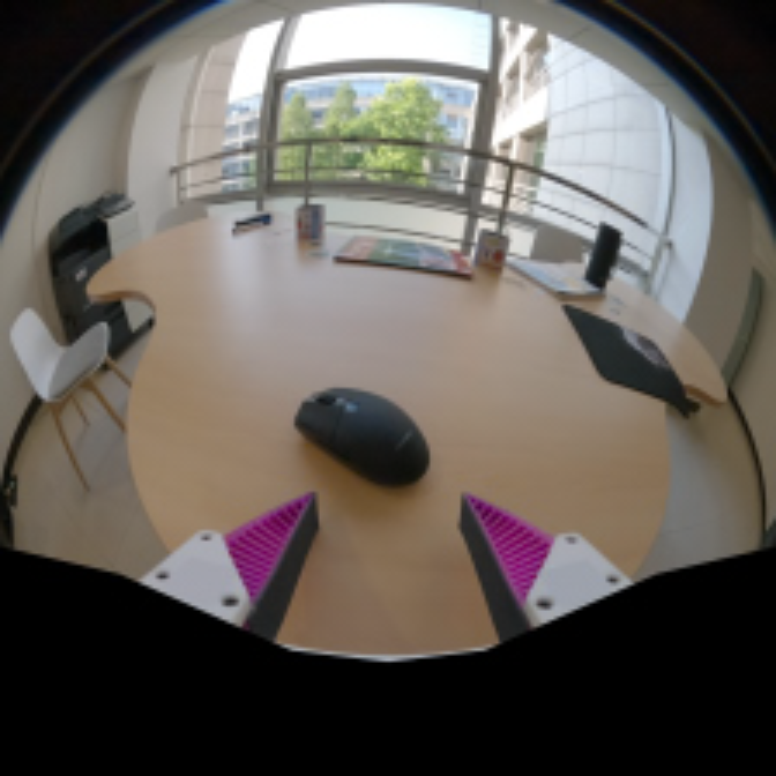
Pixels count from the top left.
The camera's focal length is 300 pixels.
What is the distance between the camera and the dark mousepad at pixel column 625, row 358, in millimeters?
Roughly 407 millimeters.
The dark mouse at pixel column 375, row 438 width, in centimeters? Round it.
Roughly 5 centimeters.
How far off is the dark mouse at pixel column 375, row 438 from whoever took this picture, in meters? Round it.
Roughly 0.20 meters.
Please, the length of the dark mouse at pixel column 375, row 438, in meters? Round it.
Roughly 0.10 meters.
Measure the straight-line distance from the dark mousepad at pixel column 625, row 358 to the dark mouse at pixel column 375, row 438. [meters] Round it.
Roughly 0.48 meters.
